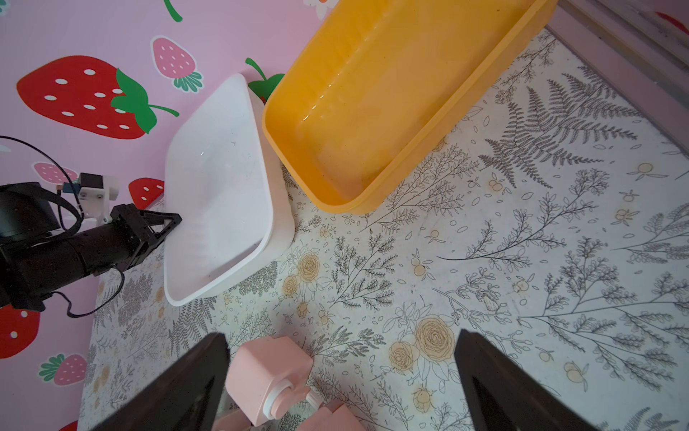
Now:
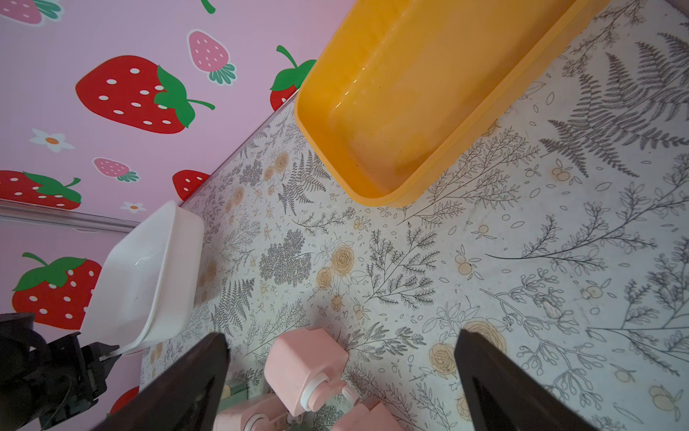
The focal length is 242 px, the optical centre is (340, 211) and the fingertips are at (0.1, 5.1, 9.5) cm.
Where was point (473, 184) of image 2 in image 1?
[426, 194]
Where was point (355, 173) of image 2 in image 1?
[320, 182]
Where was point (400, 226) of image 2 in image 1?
[363, 233]
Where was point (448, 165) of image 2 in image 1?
[404, 176]
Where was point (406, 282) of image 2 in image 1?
[368, 285]
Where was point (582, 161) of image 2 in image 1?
[511, 175]
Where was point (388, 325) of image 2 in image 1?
[351, 328]
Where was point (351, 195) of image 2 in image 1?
[316, 204]
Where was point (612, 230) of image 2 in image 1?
[534, 233]
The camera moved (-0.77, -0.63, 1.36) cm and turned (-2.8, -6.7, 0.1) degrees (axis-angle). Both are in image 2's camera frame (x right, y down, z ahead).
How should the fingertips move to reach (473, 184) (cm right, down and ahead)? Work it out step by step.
Same point in image 1: (426, 194)
Lens distortion: small
With the camera's turn undone = (426, 194) rotated by (2.8, 6.7, -0.1) degrees = (460, 181)
Shift in x = 460 − 473 = -13 px
Pixels from centre = 460 − 340 = 120 px
Depth = (focal length × move right − pixels from centre × move ahead) ÷ shift = (242 × (-0.77) − 120 × 1.36) ÷ (-13) = (-186.34 − 163.2) ÷ (-13) = -349.54 ÷ (-13) = 26.9 cm
Right of the camera ≈ 14.9 cm
Down from the camera ≈ -2.8 cm
Offset = (right, down, depth) − fingertips = (14.9, -2.8, 26.9) − (0.1, 5.1, 9.5) = (14.8, -7.9, 17.4) cm
Between the fingers? no
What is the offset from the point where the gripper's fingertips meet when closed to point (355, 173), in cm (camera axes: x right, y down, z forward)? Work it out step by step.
Same point in image 1: (320, 182)
Lens distortion: small
With the camera's turn undone = (320, 182) rotated by (2.8, 6.7, -0.1) degrees = (348, 170)
Shift in x = 348 − 355 = -7 px, too small to triangulate
Depth ≈ 32.8 cm
Right of the camera ≈ 2.0 cm
Down from the camera ≈ -4.8 cm
Offset = (right, down, depth) − fingertips = (2.0, -4.8, 32.8) − (0.1, 5.1, 9.5) = (1.9, -9.9, 23.3) cm
Between the fingers? no
